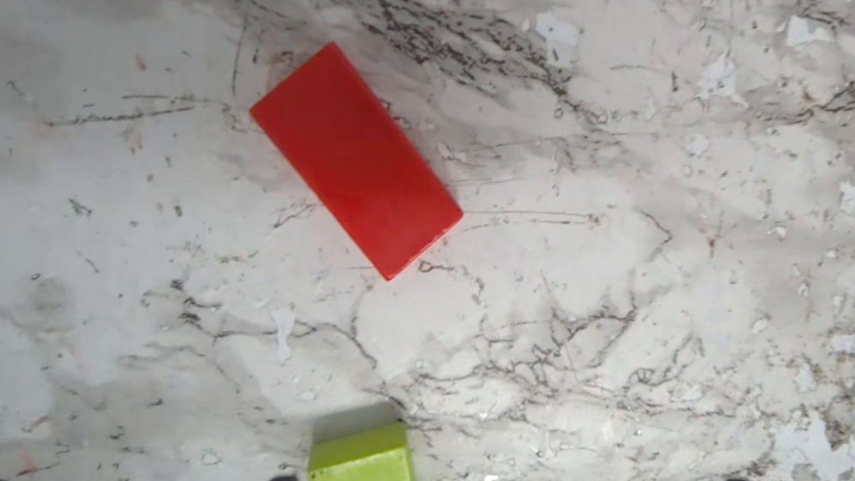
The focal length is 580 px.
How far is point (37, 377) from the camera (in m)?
0.172
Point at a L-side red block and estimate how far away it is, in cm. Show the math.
Location: (326, 121)
Edges: (289, 75), (428, 247)
Apparent size = √((428 − 289)² + (247 − 75)²) = 221 px
Physical size ≈ 6.0 cm
Depth = focal length × physical size ÷ apparent size = 580 × 6.0 ÷ 221 = 15.7 cm
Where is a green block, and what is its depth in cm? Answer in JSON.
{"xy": [360, 470], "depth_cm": 17.6}
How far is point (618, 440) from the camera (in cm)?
21.0
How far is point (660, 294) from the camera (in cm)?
20.7
